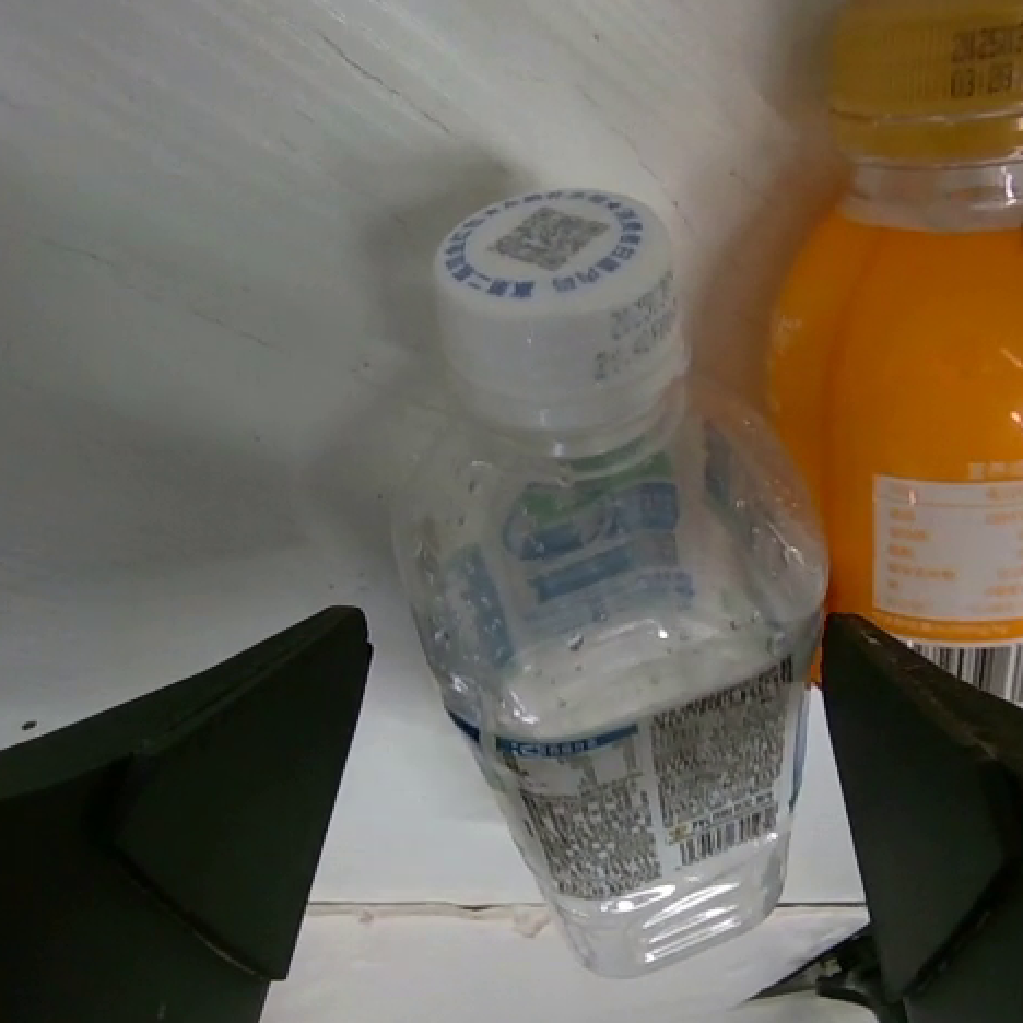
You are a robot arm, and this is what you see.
- For a two-finger grasp, how wide is the white cap at (556,283)? [centimeters]
- approx. 2.8 cm
- Width of the labelled bottle at (608,541) please. [centimeters]
- approx. 6.4 cm
- Quick one: depth of the orange bottle at (969,366)? [centimeters]
- approx. 12.0 cm
